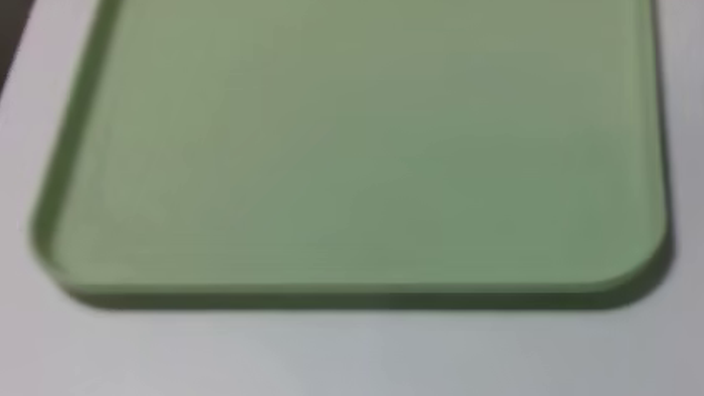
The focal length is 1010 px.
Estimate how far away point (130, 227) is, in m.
0.440
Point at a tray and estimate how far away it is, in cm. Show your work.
Location: (358, 94)
Edges: (67, 109), (659, 109)
Apparent size = 659 - 67 = 592 px
True size: about 26.8 cm
Distance from the camera = focal length * true size / apparent size = 1010 * 26.8 / 592 = 45.7 cm
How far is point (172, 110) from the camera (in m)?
0.472
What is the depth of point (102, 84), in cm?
48.3
